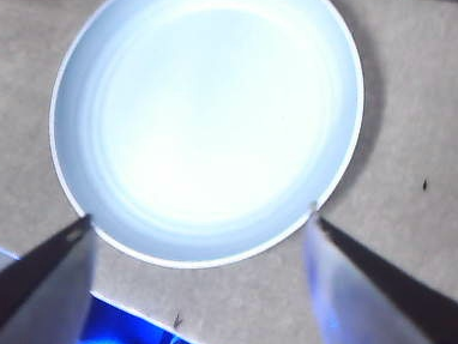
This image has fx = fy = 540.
The plate near 206,107 sits 22 cm from the gripper's fingertips.
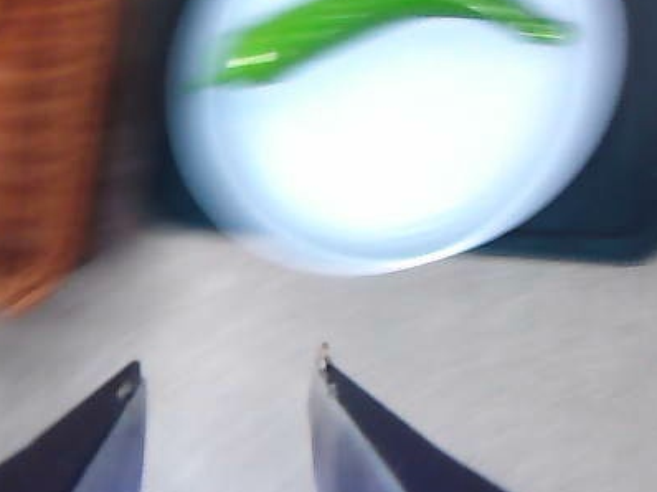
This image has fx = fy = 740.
The pepper near 291,37 sits 27 cm from the gripper's fingertips.
